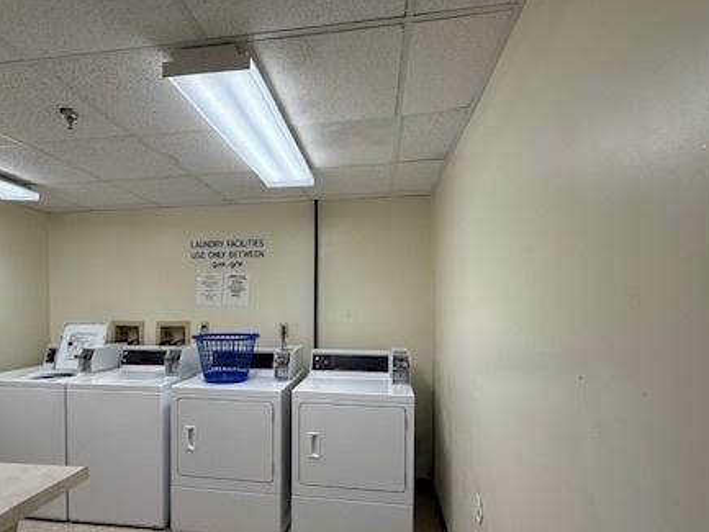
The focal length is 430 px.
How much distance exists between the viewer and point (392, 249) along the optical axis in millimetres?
3394

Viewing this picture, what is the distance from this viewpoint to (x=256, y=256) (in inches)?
136

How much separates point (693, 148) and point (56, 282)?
4259 mm

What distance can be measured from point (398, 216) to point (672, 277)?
278 centimetres

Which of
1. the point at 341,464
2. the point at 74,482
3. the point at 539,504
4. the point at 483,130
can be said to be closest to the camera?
the point at 74,482

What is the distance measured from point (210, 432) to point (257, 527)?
618 millimetres

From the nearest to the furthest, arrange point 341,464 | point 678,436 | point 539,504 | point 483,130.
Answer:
1. point 678,436
2. point 539,504
3. point 483,130
4. point 341,464

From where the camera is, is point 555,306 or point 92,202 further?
point 92,202

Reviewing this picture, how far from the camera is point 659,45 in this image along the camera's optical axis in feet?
2.37

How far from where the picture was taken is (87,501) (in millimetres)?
2440

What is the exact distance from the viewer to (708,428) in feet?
1.89

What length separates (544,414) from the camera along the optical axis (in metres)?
1.09

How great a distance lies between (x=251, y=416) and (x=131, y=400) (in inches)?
31.8

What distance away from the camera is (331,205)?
346cm

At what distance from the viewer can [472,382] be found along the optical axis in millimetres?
1887

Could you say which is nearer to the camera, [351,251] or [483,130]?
[483,130]

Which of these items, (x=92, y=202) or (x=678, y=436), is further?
(x=92, y=202)

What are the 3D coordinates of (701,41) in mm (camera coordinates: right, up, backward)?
(437, 281, -631)

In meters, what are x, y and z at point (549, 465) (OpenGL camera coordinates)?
(0.47, -0.49, -1.05)

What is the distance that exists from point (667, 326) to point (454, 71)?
1.26 m

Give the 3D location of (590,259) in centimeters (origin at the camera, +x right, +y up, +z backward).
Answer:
(46, 1, -91)

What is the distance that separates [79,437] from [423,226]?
2.81 metres

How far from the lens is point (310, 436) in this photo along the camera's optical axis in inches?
93.2
